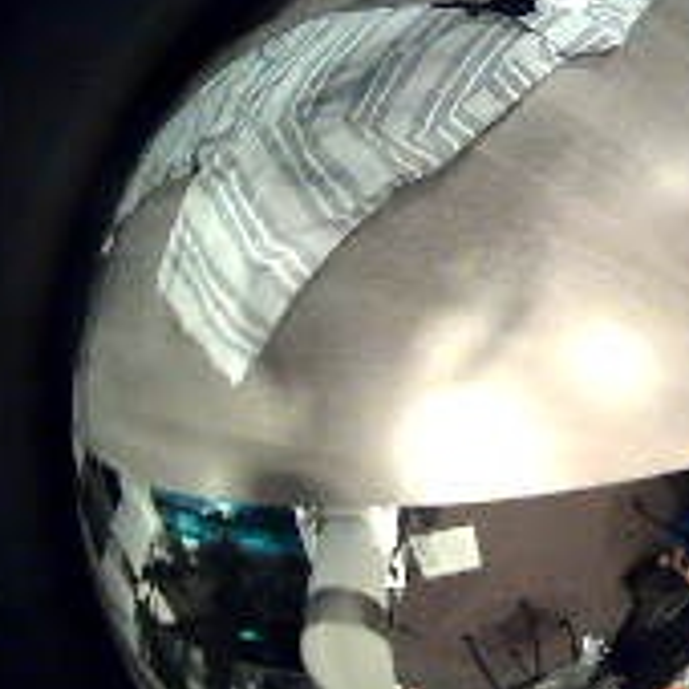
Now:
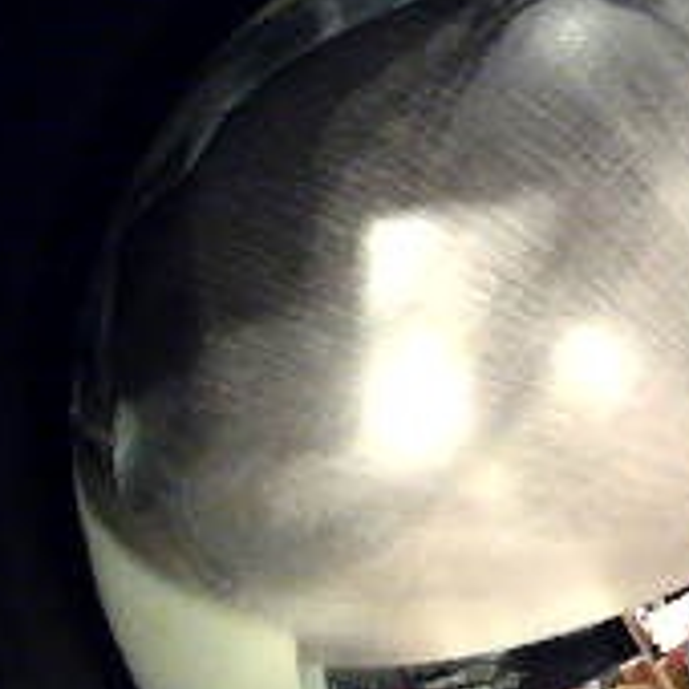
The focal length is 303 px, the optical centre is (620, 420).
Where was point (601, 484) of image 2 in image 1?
[528, 288]
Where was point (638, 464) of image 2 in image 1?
[545, 276]
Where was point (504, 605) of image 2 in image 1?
[503, 406]
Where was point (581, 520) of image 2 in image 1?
[527, 317]
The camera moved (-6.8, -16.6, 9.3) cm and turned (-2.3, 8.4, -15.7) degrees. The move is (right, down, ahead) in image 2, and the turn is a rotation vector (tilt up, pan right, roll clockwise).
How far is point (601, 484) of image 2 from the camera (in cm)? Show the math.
Match in image 1: (528, 288)
Lens distortion: too large to triangulate
Depth ≈ 12.6 cm
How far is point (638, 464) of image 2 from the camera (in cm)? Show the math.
Match in image 1: (545, 276)
Lens distortion: too large to triangulate
Depth ≈ 13.1 cm
